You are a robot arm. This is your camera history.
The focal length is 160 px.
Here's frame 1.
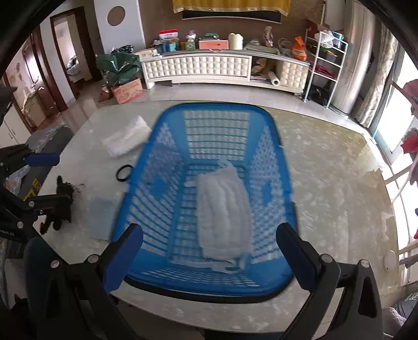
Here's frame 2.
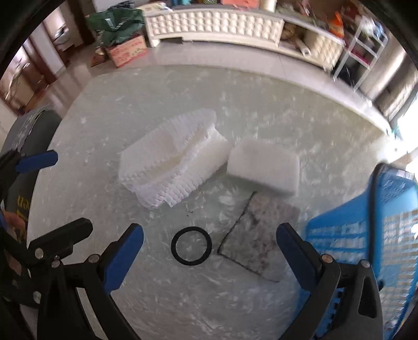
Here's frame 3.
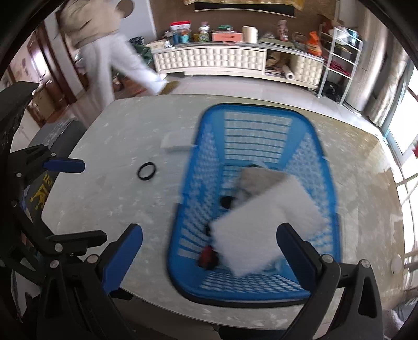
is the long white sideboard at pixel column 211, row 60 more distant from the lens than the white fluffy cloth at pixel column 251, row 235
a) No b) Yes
b
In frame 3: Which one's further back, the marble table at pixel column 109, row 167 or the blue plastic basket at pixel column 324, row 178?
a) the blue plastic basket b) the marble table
b
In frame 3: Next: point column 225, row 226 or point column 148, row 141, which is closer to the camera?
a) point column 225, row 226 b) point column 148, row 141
a
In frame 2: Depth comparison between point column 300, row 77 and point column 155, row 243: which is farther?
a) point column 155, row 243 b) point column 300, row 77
b
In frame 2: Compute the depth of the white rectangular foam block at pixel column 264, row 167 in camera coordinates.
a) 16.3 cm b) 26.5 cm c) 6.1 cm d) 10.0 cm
a
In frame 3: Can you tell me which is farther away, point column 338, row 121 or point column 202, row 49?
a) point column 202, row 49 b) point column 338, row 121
a
